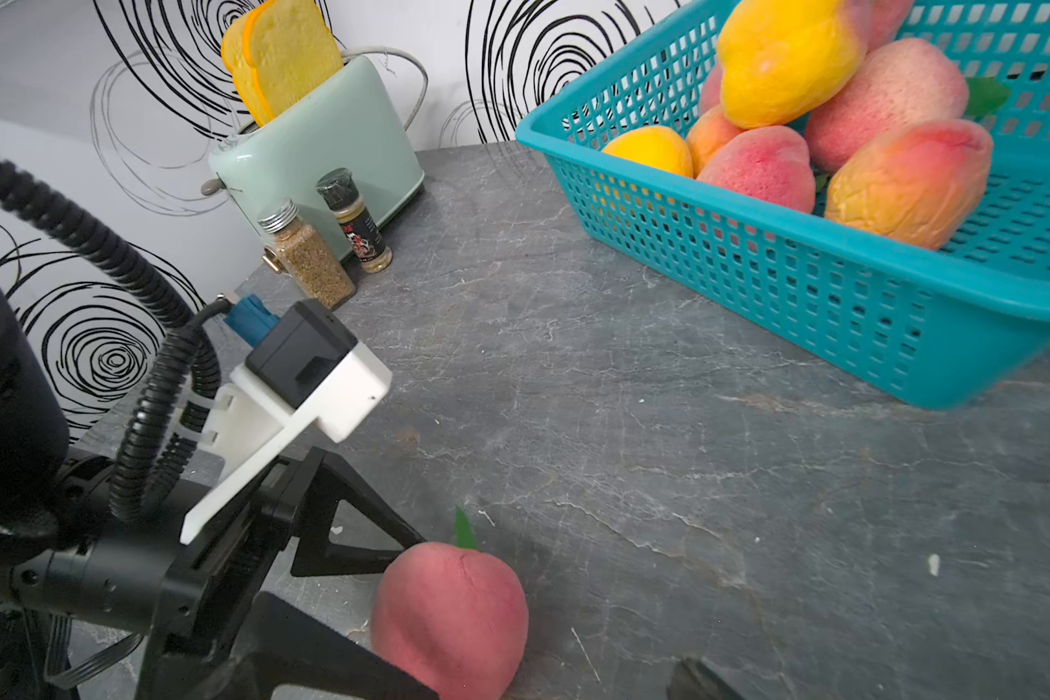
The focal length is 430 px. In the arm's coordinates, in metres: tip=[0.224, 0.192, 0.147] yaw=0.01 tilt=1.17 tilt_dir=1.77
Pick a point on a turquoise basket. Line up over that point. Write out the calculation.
Turquoise basket: at (925, 321)
Spot straight below the gripper: (591, 695)
Offset right in the image ≈ 0.164 m
Offset up in the image ≈ 0.108 m
Image right, in the arm's axes = (cos(yaw), sin(yaw)) = (cos(0.01), sin(0.01)) = (1.000, 0.010)
Image up, in the arm's axes = (-sin(yaw), cos(yaw)) = (-0.010, 1.000)
Move = offset right × image right + offset up × image up = 0.164 × (1.000, 0.010) + 0.108 × (-0.010, 1.000) = (0.163, 0.110) m
New position = tip + move = (0.224, 0.192) + (0.163, 0.110) = (0.387, 0.302) m
Distance to move = √(0.163² + 0.110²) = 0.197 m
Lined up before moving (within 0.02 m)? 0.197 ≥ 0.02, so no
